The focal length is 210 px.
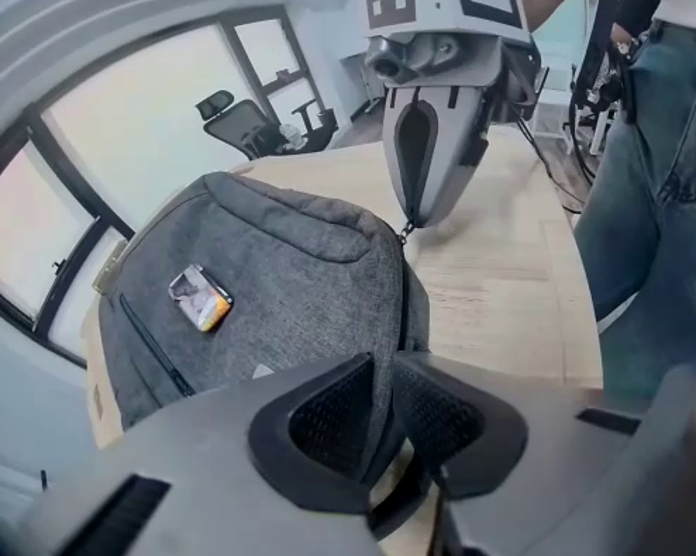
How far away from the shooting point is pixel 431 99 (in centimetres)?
10.2

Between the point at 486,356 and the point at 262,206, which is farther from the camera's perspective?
the point at 262,206

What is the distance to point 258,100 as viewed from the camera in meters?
1.572

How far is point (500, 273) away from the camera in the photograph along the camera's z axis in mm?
154

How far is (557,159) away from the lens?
1.053 m

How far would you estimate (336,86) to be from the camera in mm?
2046

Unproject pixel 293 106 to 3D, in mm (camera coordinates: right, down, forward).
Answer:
(-660, -1866, 1903)

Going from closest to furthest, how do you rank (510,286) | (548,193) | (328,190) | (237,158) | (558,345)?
(558,345) → (510,286) → (548,193) → (328,190) → (237,158)

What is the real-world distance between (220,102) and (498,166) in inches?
79.18

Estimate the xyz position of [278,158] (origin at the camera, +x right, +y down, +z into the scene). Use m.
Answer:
(-0.190, -0.307, 0.499)

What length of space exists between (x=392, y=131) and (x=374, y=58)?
59mm

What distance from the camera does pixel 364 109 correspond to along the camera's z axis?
2.603 metres

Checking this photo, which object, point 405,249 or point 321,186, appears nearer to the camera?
point 405,249

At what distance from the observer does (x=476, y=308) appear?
0.492ft

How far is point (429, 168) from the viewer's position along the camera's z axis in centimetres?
12.6

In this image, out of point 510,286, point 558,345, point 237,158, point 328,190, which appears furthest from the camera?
point 237,158

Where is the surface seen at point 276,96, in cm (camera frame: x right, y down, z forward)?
(-79.4, -182.2, 170.0)

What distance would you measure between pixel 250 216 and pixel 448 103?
243mm

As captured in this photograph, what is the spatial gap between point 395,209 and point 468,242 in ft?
0.322

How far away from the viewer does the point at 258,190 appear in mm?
262

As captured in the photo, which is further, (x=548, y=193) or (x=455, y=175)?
(x=548, y=193)

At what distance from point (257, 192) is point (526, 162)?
368mm

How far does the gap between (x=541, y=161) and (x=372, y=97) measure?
352.5cm
